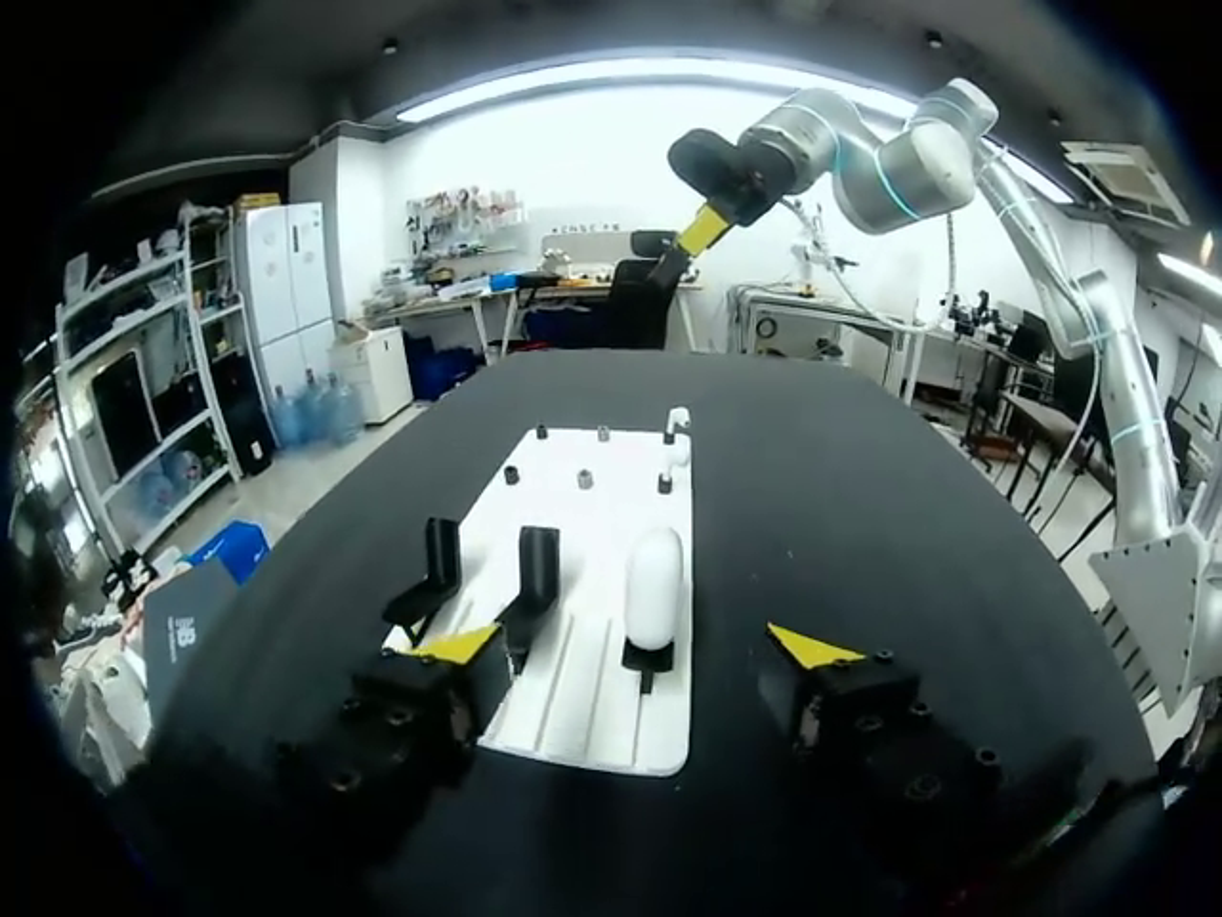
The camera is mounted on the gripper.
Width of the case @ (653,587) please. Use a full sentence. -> Side to side, the width of the case @ (653,587) is about 0.022m.
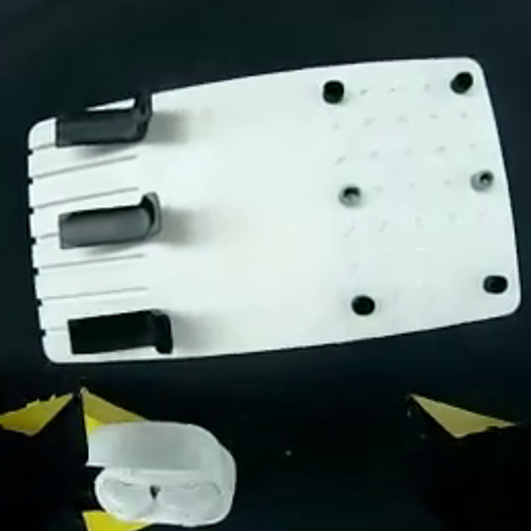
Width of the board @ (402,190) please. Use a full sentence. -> Side to side, the width of the board @ (402,190) is about 0.160m.
